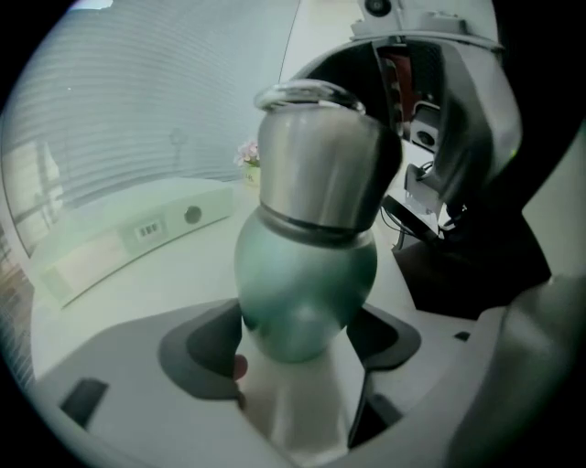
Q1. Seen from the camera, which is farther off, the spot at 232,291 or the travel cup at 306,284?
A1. the spot at 232,291

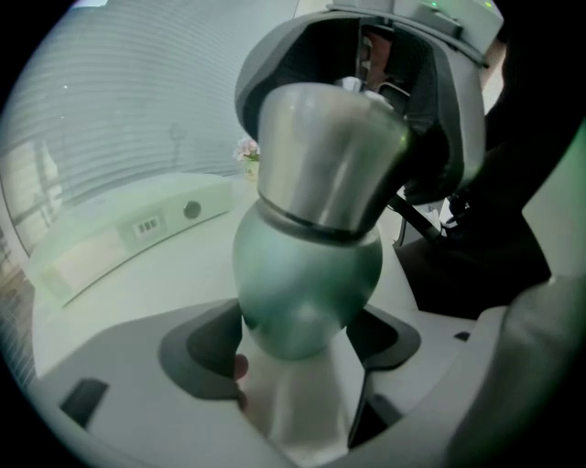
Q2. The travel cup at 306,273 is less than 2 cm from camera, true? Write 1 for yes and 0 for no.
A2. 0

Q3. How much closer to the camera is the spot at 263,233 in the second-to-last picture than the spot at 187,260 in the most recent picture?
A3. 7.2 cm

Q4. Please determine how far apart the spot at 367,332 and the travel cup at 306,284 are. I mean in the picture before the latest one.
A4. 7.0 cm

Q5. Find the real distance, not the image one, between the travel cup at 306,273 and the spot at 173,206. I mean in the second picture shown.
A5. 20.3 cm

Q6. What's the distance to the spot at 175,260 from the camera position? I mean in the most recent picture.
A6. 13.1 cm

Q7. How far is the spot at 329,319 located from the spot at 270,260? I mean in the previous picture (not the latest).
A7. 4.9 cm

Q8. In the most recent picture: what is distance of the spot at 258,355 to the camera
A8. 7.9 cm

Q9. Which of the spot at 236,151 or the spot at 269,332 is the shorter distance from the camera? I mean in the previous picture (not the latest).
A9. the spot at 269,332

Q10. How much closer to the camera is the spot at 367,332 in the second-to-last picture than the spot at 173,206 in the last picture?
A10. 7.3 cm

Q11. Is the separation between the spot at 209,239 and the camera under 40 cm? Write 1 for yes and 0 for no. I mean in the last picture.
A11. 1

